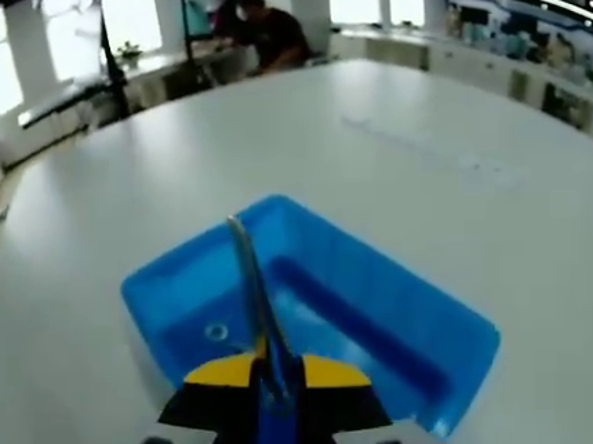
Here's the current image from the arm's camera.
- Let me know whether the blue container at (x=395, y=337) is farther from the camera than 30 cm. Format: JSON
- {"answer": false}
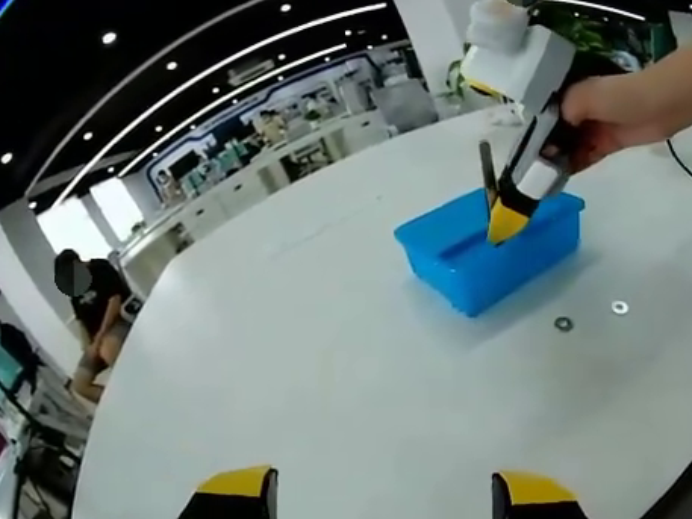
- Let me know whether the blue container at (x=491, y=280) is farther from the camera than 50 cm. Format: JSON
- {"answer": false}
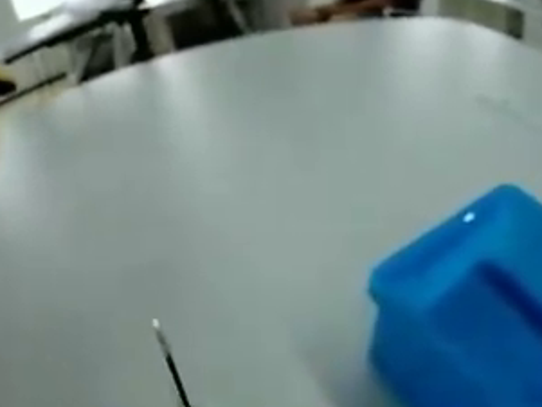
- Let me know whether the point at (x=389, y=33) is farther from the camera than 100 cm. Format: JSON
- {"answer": false}
